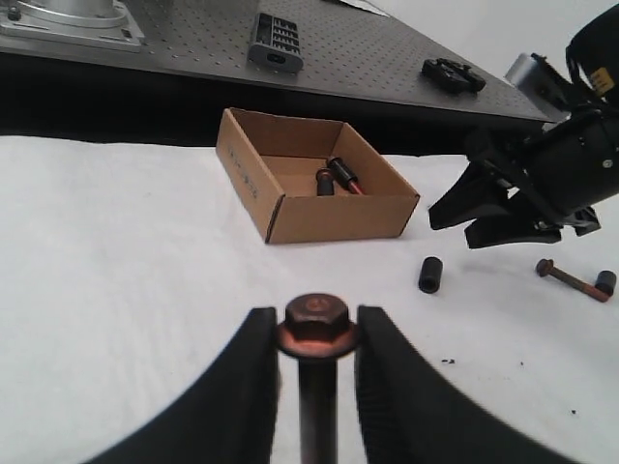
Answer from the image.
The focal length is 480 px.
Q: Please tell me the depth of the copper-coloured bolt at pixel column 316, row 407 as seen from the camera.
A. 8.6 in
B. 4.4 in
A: B. 4.4 in
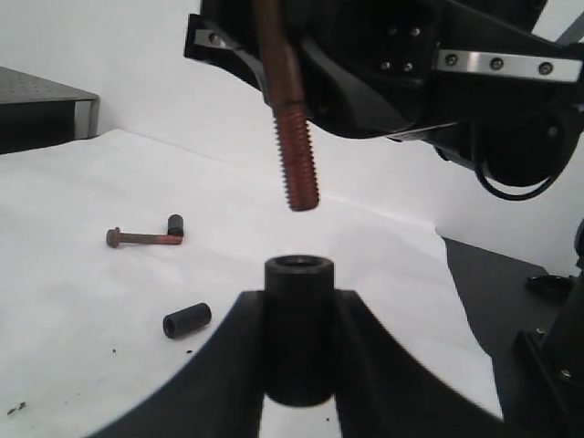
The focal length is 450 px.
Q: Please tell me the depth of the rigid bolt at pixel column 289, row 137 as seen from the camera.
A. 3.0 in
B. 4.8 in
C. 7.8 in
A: B. 4.8 in
